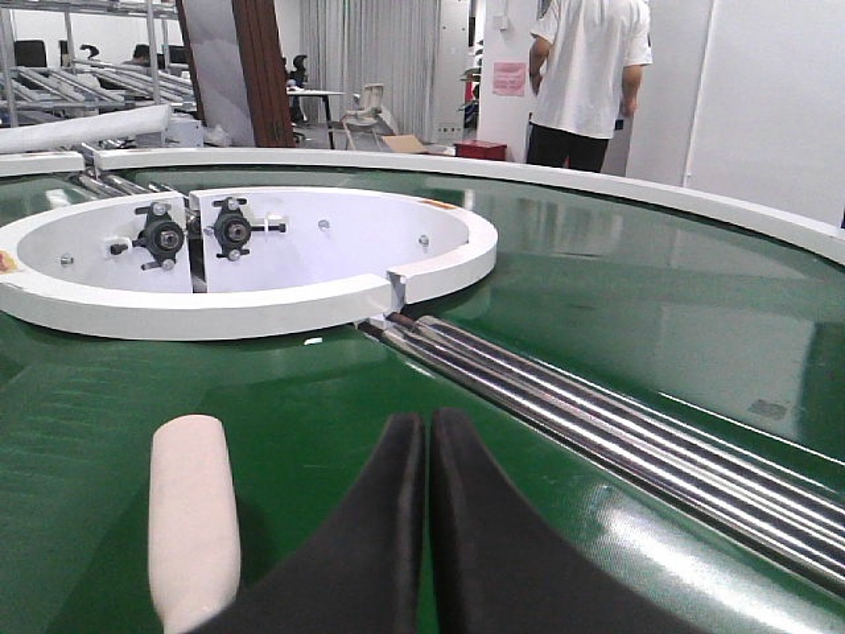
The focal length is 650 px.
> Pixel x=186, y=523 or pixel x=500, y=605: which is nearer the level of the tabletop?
pixel x=186, y=523
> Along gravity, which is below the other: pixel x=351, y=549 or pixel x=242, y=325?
pixel x=242, y=325
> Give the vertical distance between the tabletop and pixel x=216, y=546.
5.8 cm
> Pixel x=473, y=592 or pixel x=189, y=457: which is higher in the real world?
pixel x=473, y=592
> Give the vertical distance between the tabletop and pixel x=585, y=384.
0.0 cm
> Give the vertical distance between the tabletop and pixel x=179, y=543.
5.9 cm
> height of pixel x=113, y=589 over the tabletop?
0.0 cm
